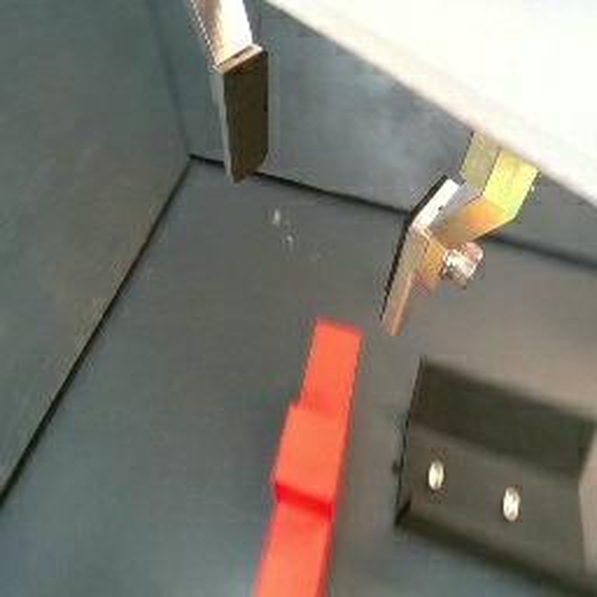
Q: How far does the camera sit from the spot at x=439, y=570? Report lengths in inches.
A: 9.5 inches
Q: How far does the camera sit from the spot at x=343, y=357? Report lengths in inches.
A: 9.4 inches
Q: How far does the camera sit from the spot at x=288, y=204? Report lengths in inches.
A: 15.7 inches
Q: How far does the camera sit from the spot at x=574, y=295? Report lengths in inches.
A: 13.2 inches
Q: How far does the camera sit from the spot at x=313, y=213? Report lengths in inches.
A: 15.4 inches
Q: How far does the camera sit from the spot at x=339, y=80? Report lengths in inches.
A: 14.9 inches
